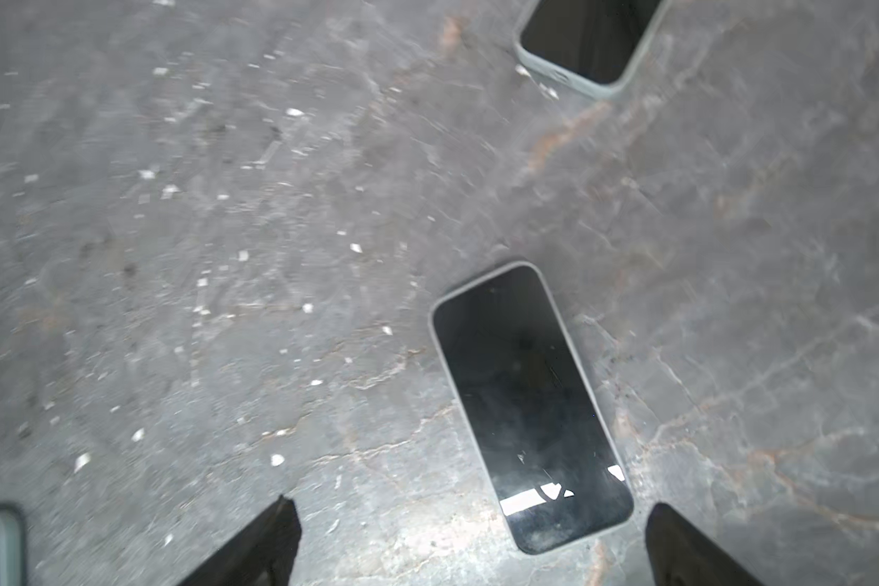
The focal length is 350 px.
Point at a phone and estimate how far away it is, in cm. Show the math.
Location: (520, 384)
Edges: (471, 429), (588, 384)
Size in the image = √((588 − 471)² + (429 − 384)²) = 125 px
Physical size ≈ 7.2 cm
Distance = focal length × physical size ÷ size in the image = 350 × 7.2 ÷ 125 = 20.2 cm
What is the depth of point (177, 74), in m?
0.27
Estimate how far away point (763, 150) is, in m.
0.20
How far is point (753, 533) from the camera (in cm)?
19.2
